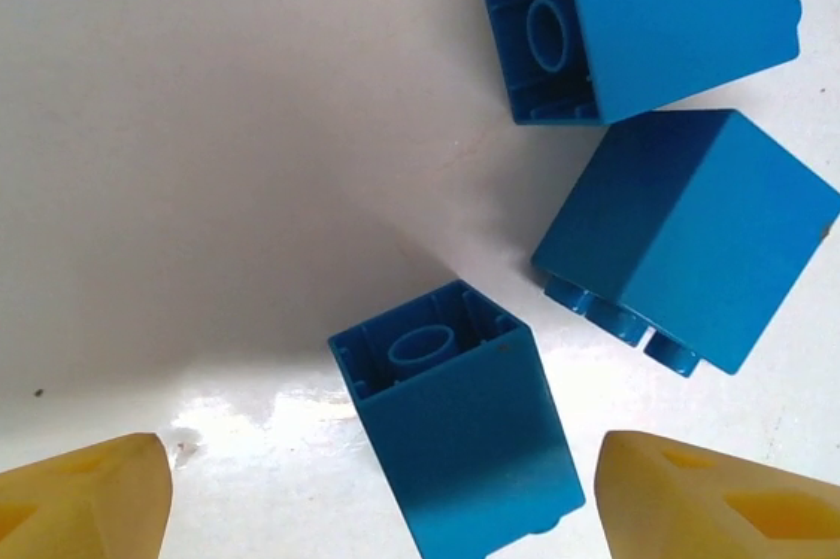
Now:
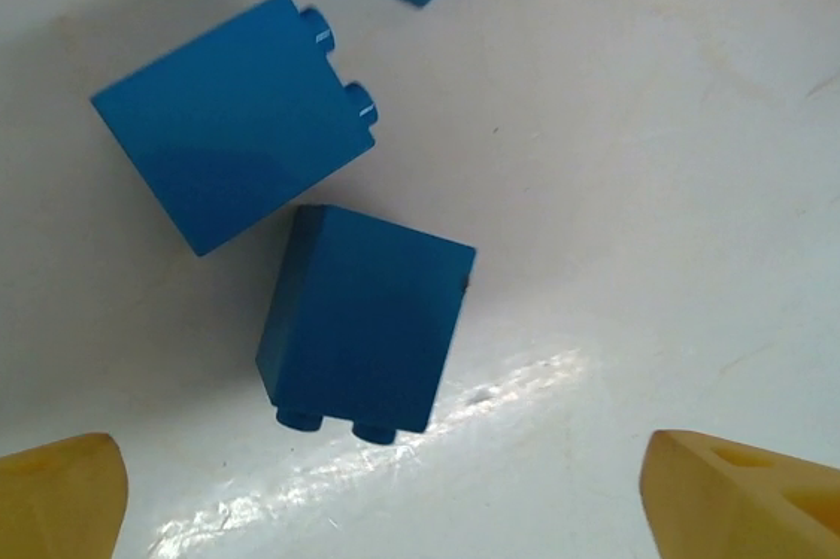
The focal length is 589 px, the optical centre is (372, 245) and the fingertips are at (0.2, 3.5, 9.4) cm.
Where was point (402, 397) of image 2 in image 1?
[730, 329]
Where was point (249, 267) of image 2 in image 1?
[557, 159]
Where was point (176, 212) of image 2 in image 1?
[601, 71]
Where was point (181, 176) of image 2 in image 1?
[617, 35]
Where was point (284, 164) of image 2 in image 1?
[702, 58]
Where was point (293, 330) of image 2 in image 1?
[665, 226]
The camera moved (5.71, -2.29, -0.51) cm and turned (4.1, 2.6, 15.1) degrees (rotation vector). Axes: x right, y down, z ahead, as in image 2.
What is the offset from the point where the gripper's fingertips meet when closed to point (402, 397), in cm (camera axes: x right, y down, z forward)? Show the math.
Same point in image 1: (730, 329)
Lens distortion: small
Without the rotation = (730, 329) rotated by (-4.1, -2.6, -15.1) degrees = (712, 278)
Disparity in x = 712 - 402 = 310 px
Pixels from centre = 712 - 372 = 340 px
Depth = (focal length * move right - pixels from centre * move ahead) / disparity = (589 * 5.71 - 340 * (-0.51)) / 310 = (3363.19 - (-173.4)) / 310 = 3536.59 / 310 = 11.4 cm
Right of the camera = (x - centre x) * depth / focal length = (402 - 372) * 11.4 / 589 = 0.6 cm
Down from the camera = (y - centre y) * depth / focal length = (397 - 245) * 11.4 / 589 = 2.9 cm
From the fingertips = (right, down, depth) - fingertips = (0.6, 2.9, 11.4) - (0.2, 3.5, 9.4) = (0.4, -0.6, 2.0) cm
Between the fingers? no
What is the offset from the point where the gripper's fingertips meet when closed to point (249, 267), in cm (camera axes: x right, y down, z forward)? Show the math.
Same point in image 1: (557, 159)
Lens distortion: small
Without the rotation = (557, 159) rotated by (-4.1, -2.6, -15.1) degrees = (504, 161)
Disparity in x = 504 - 249 = 255 px
Pixels from centre = 504 - 372 = 132 px
Depth = (focal length * move right - pixels from centre * move ahead) / disparity = (589 * 5.71 - 132 * (-0.51)) / 255 = (3363.19 - (-67.32)) / 255 = 3430.51 / 255 = 13.5 cm
Right of the camera = (x - centre x) * depth / focal length = (249 - 372) * 13.5 / 589 = -2.8 cm
Down from the camera = (y - centre y) * depth / focal length = (267 - 245) * 13.5 / 589 = 0.5 cm
From the fingertips = (right, down, depth) - fingertips = (-2.8, 0.5, 13.5) - (0.2, 3.5, 9.4) = (-3.0, -3.0, 4.1) cm
Between the fingers? no
